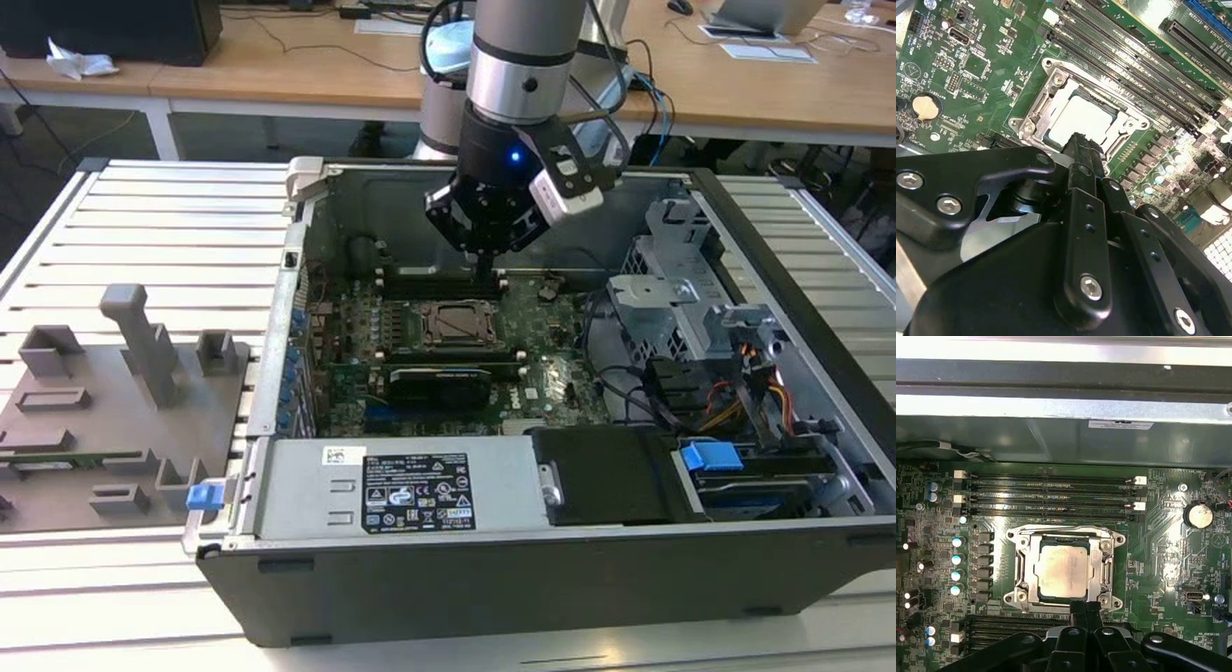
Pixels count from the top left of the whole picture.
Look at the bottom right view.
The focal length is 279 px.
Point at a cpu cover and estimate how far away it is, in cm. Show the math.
Location: (1109, 571)
Edge pixels: (1015, 567), (1113, 571)
Size in the image = √((1113 − 1015)² + (571 − 567)²) = 98 px
Physical size ≈ 8.2 cm
Depth = focal length × physical size ÷ size in the image = 279 × 8.2 ÷ 98 = 23.3 cm
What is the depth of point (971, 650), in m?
0.24
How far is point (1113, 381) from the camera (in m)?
0.09
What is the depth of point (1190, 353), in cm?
8.9
